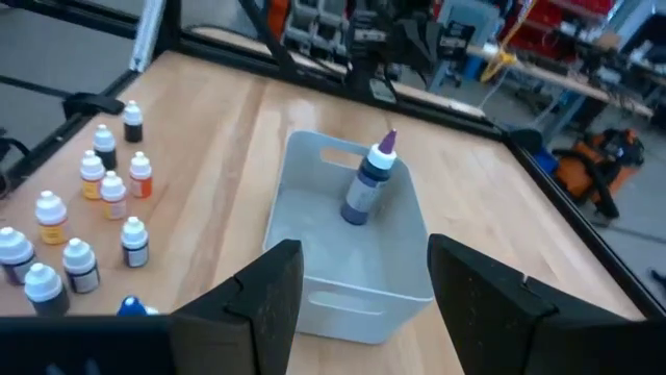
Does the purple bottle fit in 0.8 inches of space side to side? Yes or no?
no
